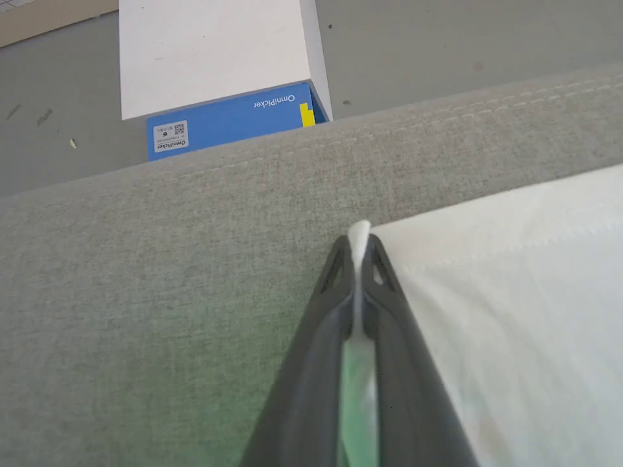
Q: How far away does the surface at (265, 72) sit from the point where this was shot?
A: Somewhere near 34.3cm.
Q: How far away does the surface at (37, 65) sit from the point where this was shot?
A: Somewhere near 61.9cm.
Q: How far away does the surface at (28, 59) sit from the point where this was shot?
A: Somewhere near 62.5cm.
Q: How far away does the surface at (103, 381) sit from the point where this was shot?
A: Somewhere near 11.5cm.
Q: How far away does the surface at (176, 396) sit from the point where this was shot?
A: Somewhere near 10.1cm.
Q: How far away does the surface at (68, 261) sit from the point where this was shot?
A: Somewhere near 12.9cm.
